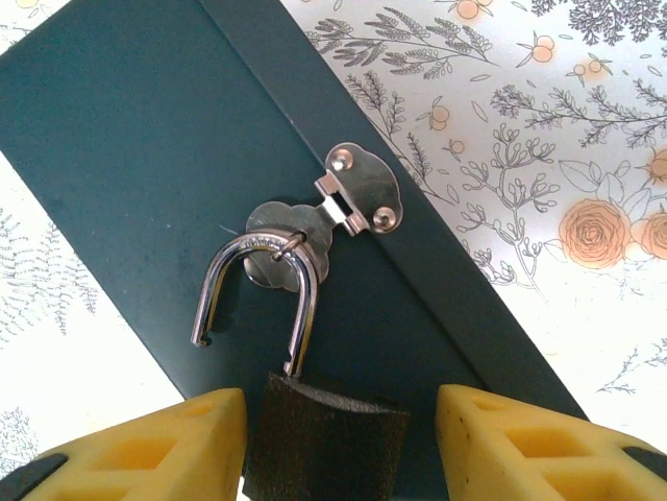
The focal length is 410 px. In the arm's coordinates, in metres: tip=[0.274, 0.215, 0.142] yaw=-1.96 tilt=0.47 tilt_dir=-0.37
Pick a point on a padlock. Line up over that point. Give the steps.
Padlock: at (327, 443)
Where the gripper would land: (341, 405)
Gap right in the image: about -0.003 m
Gap up in the image: about -0.007 m
Image right, in the arm's axes = (cos(yaw), sin(yaw)) = (cos(-1.96), sin(-1.96)) = (-0.379, -0.925)
Image up, in the arm's axes = (-sin(yaw), cos(yaw)) = (0.925, -0.379)
Move = gap right * image right + gap up * image up = -0.003 * (-0.379, -0.925) + (-0.007) * (0.925, -0.379) = (-0.005, 0.005) m
Goal = tip + move = (0.274, 0.215) + (-0.005, 0.005) = (0.269, 0.220) m
Distance to move = sqrt((-0.005)^2 + 0.005^2) = 0.007 m
Lined up to begin with (within 0.02 m)? 0.007 < 0.02, so yes
